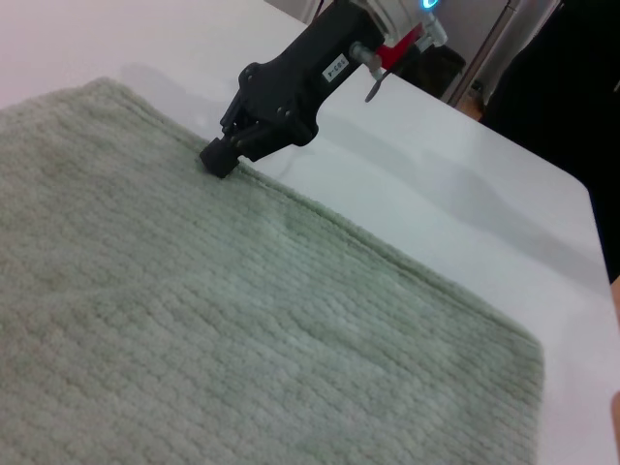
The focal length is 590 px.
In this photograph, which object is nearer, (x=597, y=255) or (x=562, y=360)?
(x=562, y=360)

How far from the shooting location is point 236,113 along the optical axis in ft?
1.37

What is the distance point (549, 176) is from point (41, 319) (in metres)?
0.64

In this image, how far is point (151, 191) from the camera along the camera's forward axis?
378 mm

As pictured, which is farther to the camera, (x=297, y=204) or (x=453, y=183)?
(x=453, y=183)

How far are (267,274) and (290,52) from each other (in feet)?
0.49

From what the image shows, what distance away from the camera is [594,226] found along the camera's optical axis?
671 mm

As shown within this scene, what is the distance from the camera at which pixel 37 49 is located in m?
0.46

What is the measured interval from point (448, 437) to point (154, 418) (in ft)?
0.52

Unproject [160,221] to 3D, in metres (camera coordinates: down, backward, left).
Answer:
(-0.008, -0.358, 0.087)

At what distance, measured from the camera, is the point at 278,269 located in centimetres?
36.9

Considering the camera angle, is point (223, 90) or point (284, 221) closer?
point (284, 221)

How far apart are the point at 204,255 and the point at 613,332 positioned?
357 millimetres

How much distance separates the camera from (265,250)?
380mm

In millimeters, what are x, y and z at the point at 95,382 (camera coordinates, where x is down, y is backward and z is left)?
(64, -258, 90)

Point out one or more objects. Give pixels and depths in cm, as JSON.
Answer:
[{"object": "towel", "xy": [194, 319], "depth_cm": 30.9}]

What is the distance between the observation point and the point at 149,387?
267mm

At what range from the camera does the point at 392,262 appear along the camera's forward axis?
16.92 inches
